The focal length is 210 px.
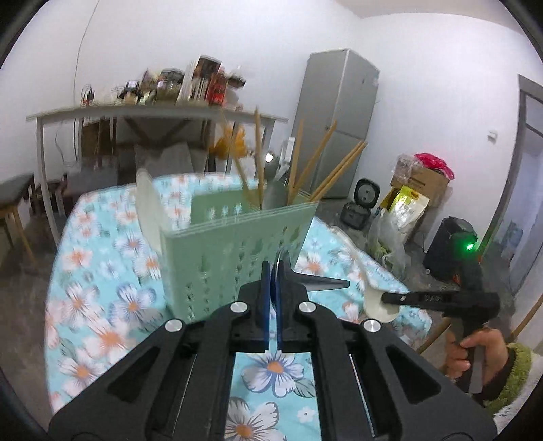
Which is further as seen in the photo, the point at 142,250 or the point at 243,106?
the point at 243,106

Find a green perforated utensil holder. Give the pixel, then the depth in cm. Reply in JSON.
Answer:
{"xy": [237, 230], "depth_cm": 17.7}

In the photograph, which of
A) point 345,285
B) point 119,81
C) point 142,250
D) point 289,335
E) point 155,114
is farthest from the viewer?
point 119,81

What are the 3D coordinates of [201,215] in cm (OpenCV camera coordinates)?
(-7.8, 0.0, 21.9)

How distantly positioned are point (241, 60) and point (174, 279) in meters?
2.27

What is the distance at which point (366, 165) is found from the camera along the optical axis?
87.97 inches

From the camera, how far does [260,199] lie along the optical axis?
10.18 inches

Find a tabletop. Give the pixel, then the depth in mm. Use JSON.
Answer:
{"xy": [102, 271], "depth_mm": 222}

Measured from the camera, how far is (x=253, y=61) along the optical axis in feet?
5.74

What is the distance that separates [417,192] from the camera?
4.729ft

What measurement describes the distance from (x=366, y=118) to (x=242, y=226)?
7.717 feet

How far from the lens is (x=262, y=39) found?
1.64 m

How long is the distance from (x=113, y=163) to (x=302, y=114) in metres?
1.98

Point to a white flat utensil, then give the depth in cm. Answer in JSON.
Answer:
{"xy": [149, 210], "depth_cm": 15.1}

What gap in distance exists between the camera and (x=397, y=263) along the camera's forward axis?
115.5 centimetres

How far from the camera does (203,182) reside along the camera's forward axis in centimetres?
55.0

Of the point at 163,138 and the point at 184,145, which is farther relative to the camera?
the point at 163,138

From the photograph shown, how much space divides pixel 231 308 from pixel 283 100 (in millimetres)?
2485

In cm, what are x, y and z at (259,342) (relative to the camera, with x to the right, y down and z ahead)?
(-0.5, 4.5, 6.4)

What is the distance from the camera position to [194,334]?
6.1 cm
